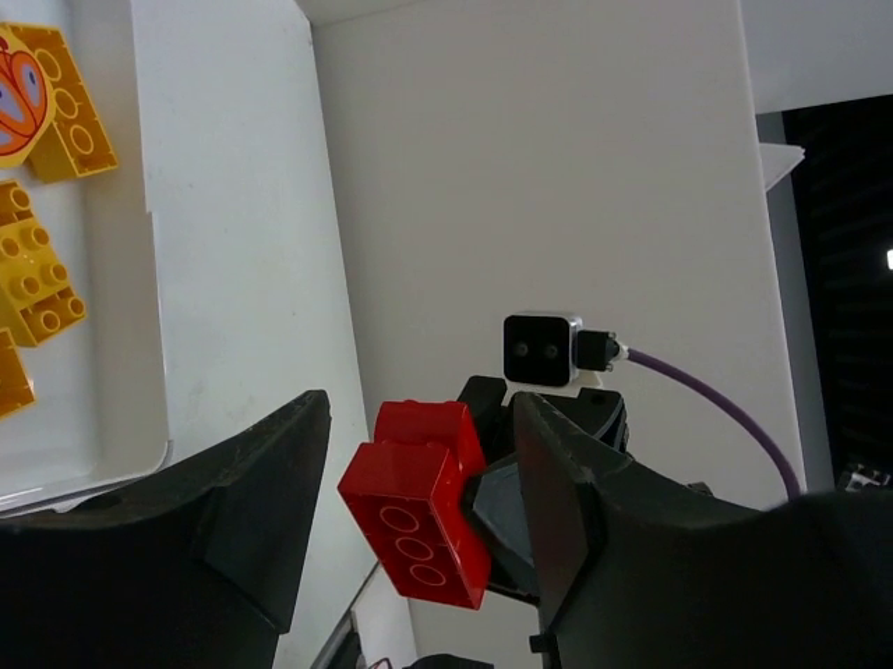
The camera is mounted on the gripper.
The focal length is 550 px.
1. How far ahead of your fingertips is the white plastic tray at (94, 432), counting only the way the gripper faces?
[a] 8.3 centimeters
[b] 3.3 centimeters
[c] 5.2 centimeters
c
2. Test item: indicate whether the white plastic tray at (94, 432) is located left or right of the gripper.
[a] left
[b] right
a
